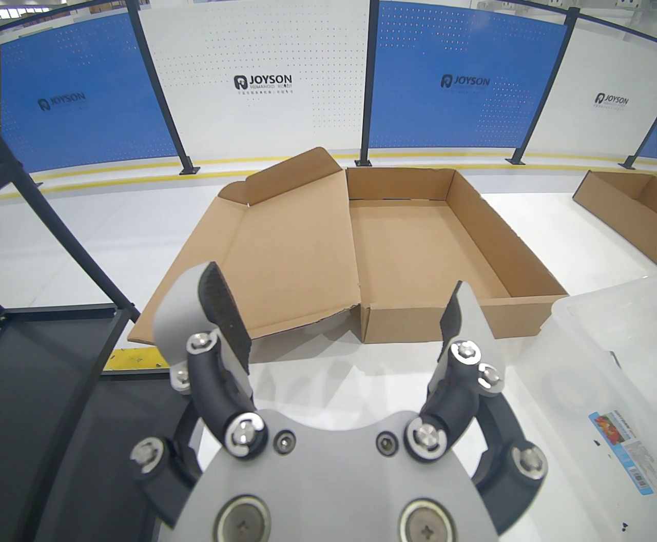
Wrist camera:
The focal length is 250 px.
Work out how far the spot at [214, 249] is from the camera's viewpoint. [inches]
14.9 inches
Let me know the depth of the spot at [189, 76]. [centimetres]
155.0 centimetres
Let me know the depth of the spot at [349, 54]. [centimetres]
156.1 centimetres
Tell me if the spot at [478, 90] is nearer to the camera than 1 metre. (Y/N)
N
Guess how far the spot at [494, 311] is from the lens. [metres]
0.239 metres
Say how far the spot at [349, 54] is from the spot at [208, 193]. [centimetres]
132.4 centimetres
